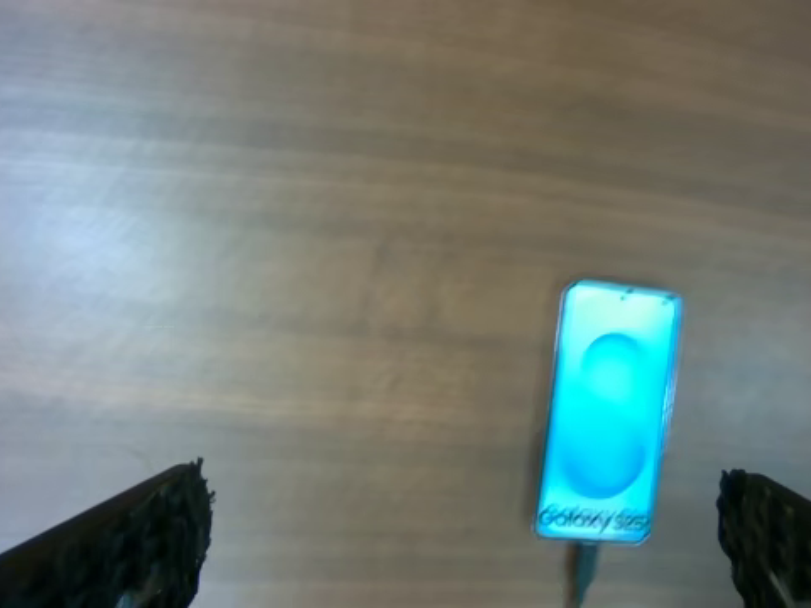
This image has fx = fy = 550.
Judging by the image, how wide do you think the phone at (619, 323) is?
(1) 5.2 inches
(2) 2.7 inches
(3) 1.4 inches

(2) 2.7 inches

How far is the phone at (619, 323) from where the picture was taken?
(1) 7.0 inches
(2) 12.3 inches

(2) 12.3 inches

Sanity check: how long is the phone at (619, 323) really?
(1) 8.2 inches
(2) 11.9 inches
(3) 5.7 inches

(3) 5.7 inches

